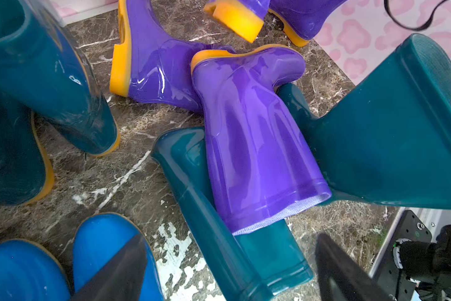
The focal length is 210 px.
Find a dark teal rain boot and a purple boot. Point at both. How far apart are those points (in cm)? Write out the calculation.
Dark teal rain boot: at (406, 145), depth ≈ 21.8 cm
Purple boot: at (268, 183), depth ≈ 25.5 cm
Difference across the image ≈ 14.4 cm
Depth difference = 25.5 − 21.8 = 3.7 cm
Distance = √(difference across the image² + depth difference²) = √(14.4² + 3.7²) = 14.9 cm
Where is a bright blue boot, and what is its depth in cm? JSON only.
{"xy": [15, 280], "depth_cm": 23.2}
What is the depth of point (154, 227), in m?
0.324
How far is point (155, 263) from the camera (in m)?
0.308
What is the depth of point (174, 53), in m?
0.379
